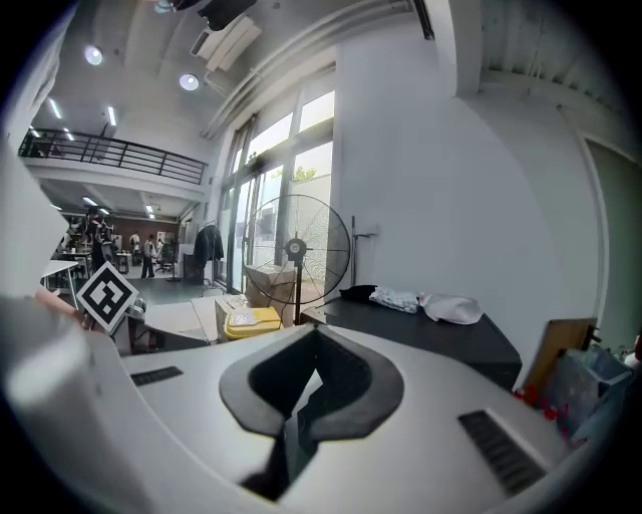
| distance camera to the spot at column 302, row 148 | 2.1 m |
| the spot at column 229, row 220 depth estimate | 3.3 m |
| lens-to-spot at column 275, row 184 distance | 2.4 m |
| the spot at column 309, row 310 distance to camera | 0.5 m |
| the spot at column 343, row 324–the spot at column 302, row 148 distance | 2.5 m |
